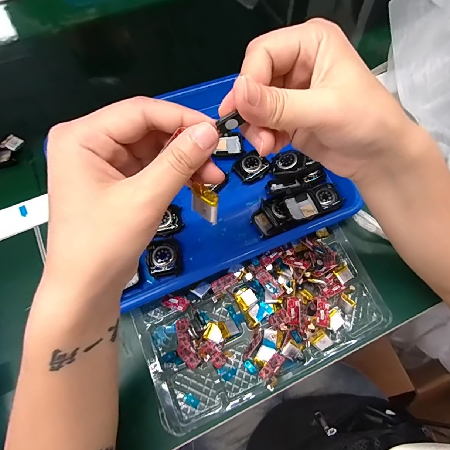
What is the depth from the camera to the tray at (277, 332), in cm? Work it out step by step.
Opposite edges: (150, 377), (370, 281)
Physical size across the line of sight ≈ 26.4 cm
Size in pixels = √((370 - 150)² + (377 - 281)²) = 240 px
Focal length ≈ 290 px
Depth = focal length × physical size / size in pixels = 290 × 26.4 / 240 = 31.9 cm
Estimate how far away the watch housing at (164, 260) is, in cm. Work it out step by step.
Opposite edges: (164, 238), (163, 277)
Physical size across the line of sight ≈ 4.3 cm
Size in pixels = √((164 - 163)² + (277 - 238)²) = 39 px
Depth = focal length × physical size / size in pixels = 290 × 4.3 / 39 = 32.0 cm
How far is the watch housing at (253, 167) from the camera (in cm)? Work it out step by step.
Opposite edges: (240, 178), (265, 157)
Physical size across the line of sight ≈ 4.2 cm
Size in pixels = √((265 - 240)² + (178 - 157)²) = 33 px
Depth = focal length × physical size / size in pixels = 290 × 4.2 / 33 = 36.9 cm
